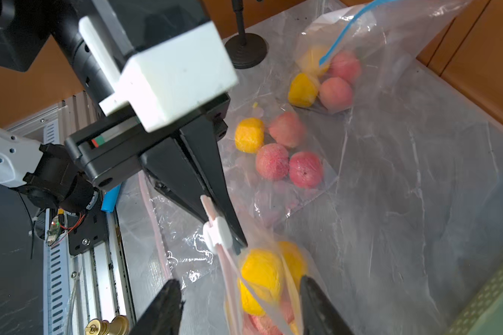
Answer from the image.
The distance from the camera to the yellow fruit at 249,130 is 48 centimeters.
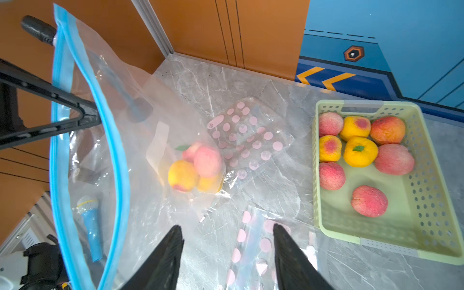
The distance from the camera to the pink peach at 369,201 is 33 centimeters.
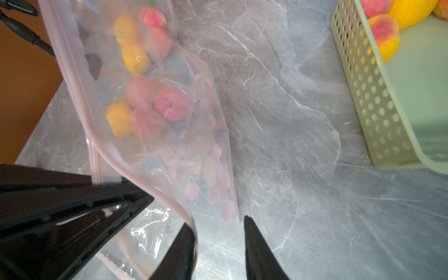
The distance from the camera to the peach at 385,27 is 22 centimeters.
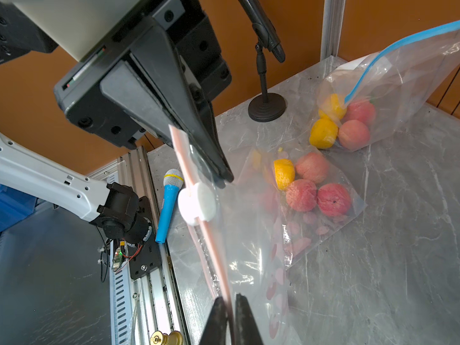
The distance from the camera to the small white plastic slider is 9 centimeters.
